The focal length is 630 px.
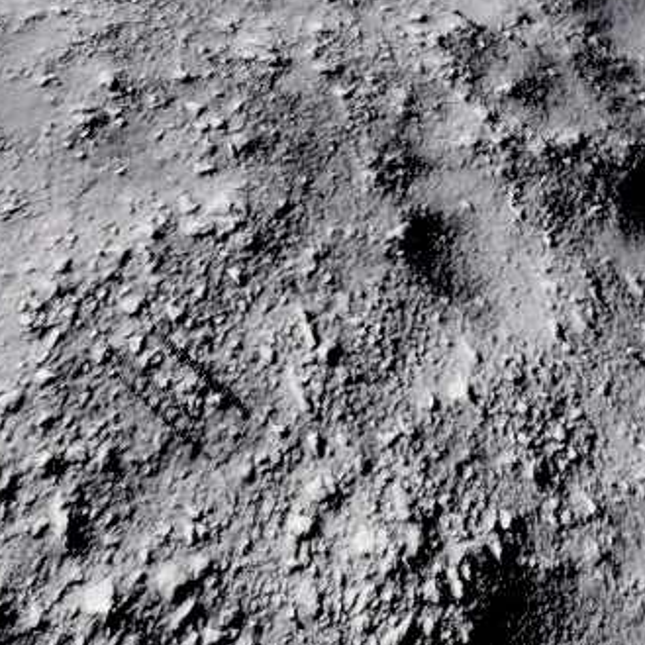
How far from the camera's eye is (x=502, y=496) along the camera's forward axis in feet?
6.92

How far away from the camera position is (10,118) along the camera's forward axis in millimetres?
2337

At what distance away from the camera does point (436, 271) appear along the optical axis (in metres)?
2.52

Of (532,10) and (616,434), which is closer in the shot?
(616,434)

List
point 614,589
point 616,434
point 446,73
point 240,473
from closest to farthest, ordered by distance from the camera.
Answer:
point 240,473 < point 614,589 < point 616,434 < point 446,73

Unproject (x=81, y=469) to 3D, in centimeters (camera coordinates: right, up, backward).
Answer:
(-69, -41, -178)

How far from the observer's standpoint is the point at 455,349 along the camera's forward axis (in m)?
2.35

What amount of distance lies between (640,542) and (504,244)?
1.11m

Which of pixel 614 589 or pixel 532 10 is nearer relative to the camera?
pixel 614 589

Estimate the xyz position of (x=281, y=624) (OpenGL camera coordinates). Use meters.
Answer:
(-0.12, -0.75, -1.75)

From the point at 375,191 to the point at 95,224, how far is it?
1.17m

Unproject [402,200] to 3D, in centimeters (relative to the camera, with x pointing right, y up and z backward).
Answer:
(33, 53, -268)

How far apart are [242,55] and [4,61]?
3.70 ft

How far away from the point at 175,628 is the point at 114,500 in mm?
346

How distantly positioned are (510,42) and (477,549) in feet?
9.23

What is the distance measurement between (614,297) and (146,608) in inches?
80.8

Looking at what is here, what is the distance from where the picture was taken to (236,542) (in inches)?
71.5

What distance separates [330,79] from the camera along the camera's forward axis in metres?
3.00

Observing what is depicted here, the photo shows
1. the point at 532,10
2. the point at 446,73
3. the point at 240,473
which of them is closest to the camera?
the point at 240,473

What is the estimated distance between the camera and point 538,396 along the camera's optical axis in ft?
7.67

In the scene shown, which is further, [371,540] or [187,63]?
[187,63]

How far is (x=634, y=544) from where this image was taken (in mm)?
2151

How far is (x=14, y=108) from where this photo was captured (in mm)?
2369
